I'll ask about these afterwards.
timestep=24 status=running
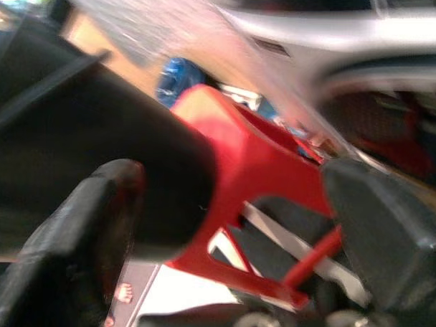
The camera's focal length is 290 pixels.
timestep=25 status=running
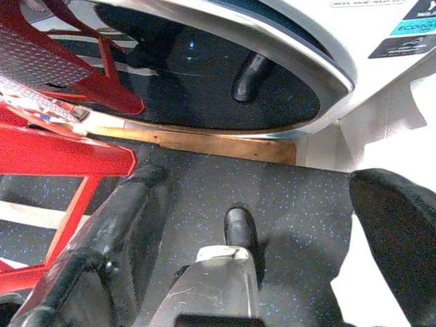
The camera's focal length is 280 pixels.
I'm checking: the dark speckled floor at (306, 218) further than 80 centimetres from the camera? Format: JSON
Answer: {"result": false}
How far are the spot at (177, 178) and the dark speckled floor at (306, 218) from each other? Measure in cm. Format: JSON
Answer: {"result_cm": 32.9}
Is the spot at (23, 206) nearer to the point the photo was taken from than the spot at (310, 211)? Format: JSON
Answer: {"result": false}
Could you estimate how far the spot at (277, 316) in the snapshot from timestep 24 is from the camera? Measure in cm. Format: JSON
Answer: {"result_cm": 7.6}
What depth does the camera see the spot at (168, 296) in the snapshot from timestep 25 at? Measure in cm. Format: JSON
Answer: {"result_cm": 20.4}
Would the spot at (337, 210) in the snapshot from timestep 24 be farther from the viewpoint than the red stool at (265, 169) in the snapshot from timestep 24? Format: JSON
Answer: {"result": false}
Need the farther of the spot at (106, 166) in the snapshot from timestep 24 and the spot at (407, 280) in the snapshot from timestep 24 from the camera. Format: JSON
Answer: {"result": "spot at (106, 166) in the snapshot from timestep 24"}
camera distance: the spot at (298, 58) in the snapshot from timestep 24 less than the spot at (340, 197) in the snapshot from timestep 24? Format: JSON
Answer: {"result": false}
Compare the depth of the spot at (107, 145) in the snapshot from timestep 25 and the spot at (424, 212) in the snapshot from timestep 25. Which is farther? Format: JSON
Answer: {"result": "spot at (107, 145) in the snapshot from timestep 25"}
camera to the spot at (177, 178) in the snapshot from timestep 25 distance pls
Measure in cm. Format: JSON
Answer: {"result_cm": 70.0}
